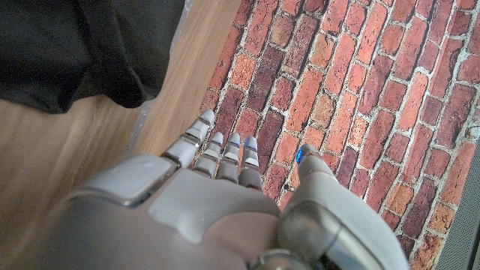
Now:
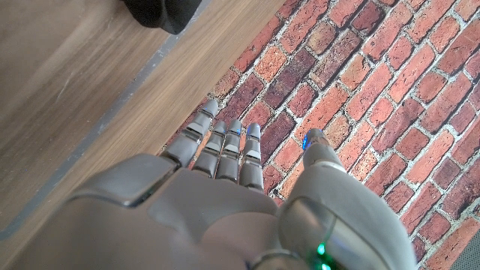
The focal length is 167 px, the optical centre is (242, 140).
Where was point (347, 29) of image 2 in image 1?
[302, 14]
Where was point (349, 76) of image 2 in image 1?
[318, 56]
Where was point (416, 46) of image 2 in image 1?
[368, 8]
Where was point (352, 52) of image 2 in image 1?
[313, 33]
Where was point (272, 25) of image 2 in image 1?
[233, 36]
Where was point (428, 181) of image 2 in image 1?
[418, 124]
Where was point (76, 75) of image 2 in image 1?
[78, 171]
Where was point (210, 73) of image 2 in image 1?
[191, 104]
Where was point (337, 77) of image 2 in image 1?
[308, 61]
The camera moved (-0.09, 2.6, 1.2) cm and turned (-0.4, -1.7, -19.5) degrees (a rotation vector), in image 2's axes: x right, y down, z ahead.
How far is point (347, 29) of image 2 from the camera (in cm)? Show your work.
Same point in image 1: (302, 14)
Lens distortion: small, but non-square pixels can throw off triangulation
Depth ≈ 48.8 cm
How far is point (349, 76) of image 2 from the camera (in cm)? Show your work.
Same point in image 1: (318, 56)
Lens distortion: small, but non-square pixels can throw off triangulation
Depth ≈ 48.8 cm
